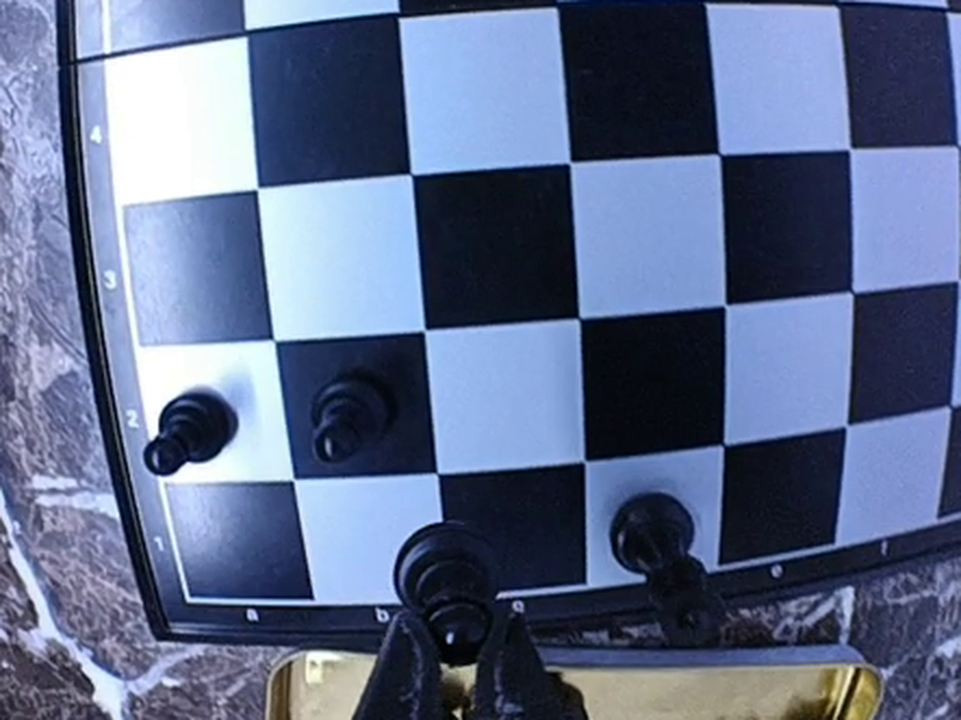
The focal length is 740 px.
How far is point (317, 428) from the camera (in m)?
0.137
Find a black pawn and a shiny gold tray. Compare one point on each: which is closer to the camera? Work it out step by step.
Black pawn: pixel (196, 421), depth ≈ 14.7 cm
Shiny gold tray: pixel (673, 714), depth ≈ 18.2 cm
Compare the depths: 14.7 < 18.2
Closer to the camera: black pawn
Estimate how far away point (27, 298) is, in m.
0.167
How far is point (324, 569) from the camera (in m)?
0.158
